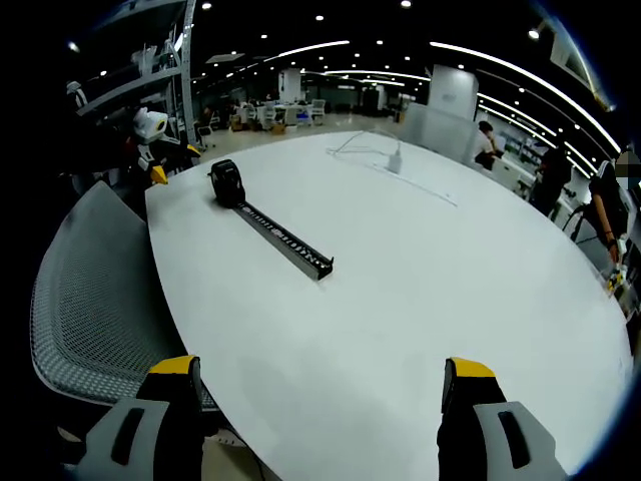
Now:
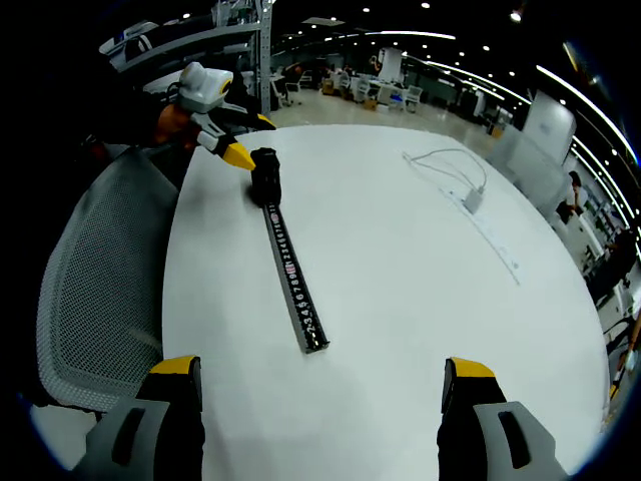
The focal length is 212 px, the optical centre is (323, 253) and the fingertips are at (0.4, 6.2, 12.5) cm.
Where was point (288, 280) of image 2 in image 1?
[280, 239]
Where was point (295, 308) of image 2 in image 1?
[295, 252]
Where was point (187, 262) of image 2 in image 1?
[178, 260]
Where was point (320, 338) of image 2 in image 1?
[324, 263]
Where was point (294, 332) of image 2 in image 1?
[301, 270]
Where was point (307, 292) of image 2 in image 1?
[298, 240]
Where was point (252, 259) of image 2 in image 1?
[239, 242]
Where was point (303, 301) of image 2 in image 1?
[298, 246]
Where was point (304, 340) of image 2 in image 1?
[313, 269]
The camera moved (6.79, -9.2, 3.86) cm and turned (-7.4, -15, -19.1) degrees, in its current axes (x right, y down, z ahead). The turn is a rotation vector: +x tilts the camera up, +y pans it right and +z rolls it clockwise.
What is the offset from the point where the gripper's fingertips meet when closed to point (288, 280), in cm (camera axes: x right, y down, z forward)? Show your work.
Match in image 1: (280, 239)
Lens distortion: small
With the camera's turn undone = (280, 239) rotated by (7.4, 15, 19.1) degrees = (346, 208)
Parallax in y = 208 - 280 = -72 px
Pixels from centre = 208 - 253 = -45 px
Depth = (focal length · move down - pixels from centre · move ahead) / parallax = (212 · (-9.2) - (-45) · 3.86) / (-72) = (-1950.4 - (-173.7)) / (-72) = -1776.7 / (-72) = 24.7 cm
Right of the camera = (x - centre x) · depth / focal length = (288 - 323) · 24.7 / 212 = -4.1 cm
Down from the camera = (y - centre y) · depth / focal length = (280 - 253) · 24.7 / 212 = 3.1 cm
From the fingertips = (right, down, depth) - fingertips = (-4.1, 3.1, 24.7) - (0.4, 6.2, 12.5) = (-4.5, -3.1, 12.2) cm
Would closing now pinch that exact spot? no
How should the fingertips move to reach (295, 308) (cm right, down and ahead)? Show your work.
Match in image 1: (295, 252)
Lens distortion: small
With the camera's turn undone = (295, 252) rotated by (7.4, 15, 19.1) degrees = (356, 225)
Parallax in y = 225 - 308 = -83 px
Pixels from centre = 225 - 253 = -28 px
Depth = (focal length · move down - pixels from centre · move ahead) / parallax = (212 · (-9.2) - (-28) · 3.86) / (-83) = (-1950.4 - (-108.08)) / (-83) = -1842.32 / (-83) = 22.2 cm
Right of the camera ≈ -3.0 cm
Down from the camera ≈ 5.9 cm
From the fingertips = (right, down, depth) - fingertips = (-3.0, 5.9, 22.2) - (0.4, 6.2, 12.5) = (-3.4, -0.3, 9.7) cm
Would closing now pinch that exact spot? no
